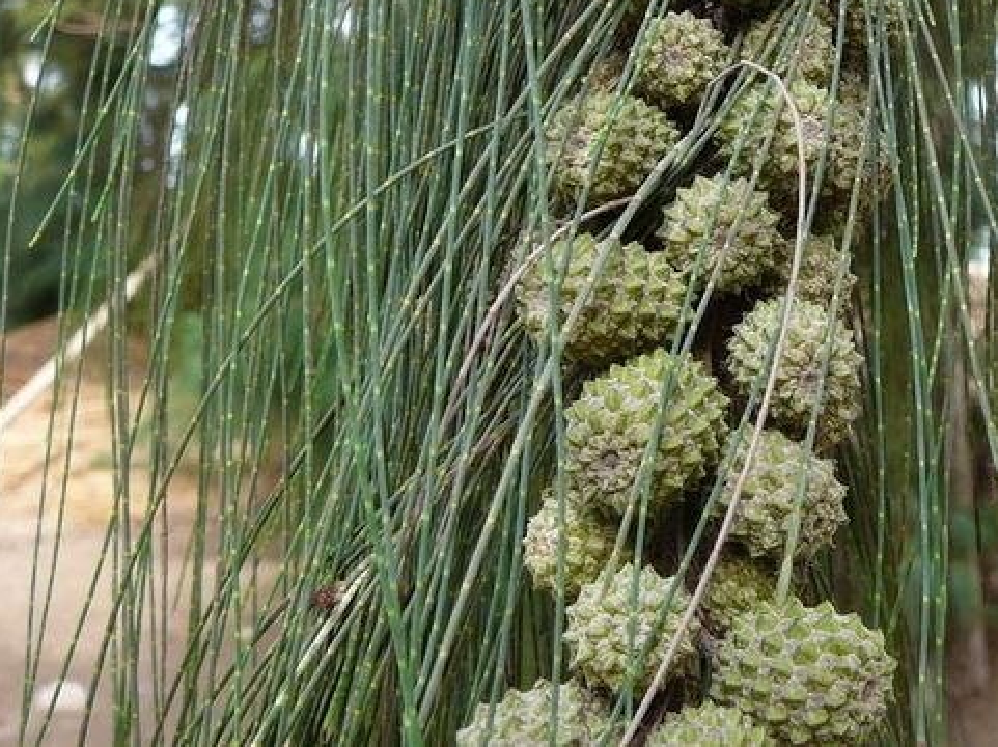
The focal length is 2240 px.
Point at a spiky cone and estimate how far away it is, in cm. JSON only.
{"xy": [600, 299], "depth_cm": 25.7}
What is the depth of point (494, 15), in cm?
29.3
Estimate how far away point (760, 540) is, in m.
0.252
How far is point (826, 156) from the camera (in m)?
0.264
